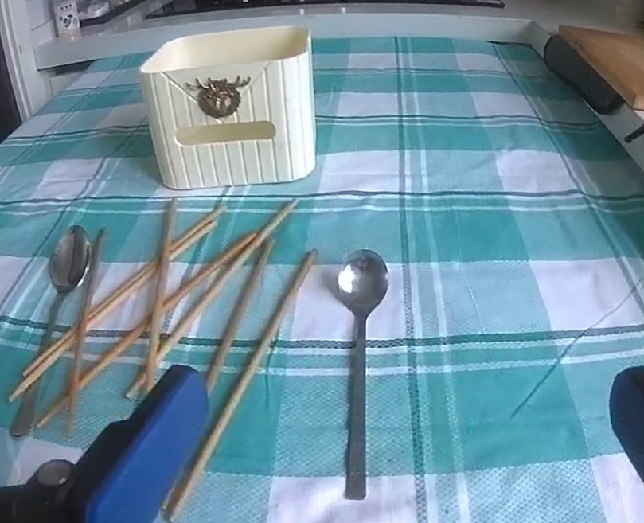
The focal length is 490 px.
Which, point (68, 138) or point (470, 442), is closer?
point (470, 442)

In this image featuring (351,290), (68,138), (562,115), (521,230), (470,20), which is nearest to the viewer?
(351,290)

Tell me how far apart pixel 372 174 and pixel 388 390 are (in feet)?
0.821

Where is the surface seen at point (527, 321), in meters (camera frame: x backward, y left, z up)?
(-0.319, -0.142, -0.044)

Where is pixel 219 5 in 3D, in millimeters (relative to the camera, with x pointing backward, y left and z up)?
(-924, 237, 530)

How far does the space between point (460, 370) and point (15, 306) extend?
0.364 metres

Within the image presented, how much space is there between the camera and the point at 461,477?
0.786 ft

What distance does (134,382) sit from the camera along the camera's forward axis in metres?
0.304

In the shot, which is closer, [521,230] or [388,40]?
[521,230]

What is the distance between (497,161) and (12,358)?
493 millimetres

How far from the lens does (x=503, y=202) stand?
429mm

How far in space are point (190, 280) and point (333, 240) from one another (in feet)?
0.398

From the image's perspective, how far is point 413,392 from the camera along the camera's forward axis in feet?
0.947

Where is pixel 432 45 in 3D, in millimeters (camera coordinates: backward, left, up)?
(-792, -188, 383)

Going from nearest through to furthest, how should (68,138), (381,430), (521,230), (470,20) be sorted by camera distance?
(381,430) < (521,230) < (68,138) < (470,20)

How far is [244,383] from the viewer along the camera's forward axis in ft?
0.984

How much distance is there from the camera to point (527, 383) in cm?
28.1

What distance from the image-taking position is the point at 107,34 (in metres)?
0.853

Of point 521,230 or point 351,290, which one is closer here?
point 351,290

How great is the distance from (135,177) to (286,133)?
0.623 feet

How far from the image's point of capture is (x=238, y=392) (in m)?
0.294

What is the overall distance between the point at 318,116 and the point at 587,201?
337mm

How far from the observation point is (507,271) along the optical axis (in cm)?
35.9
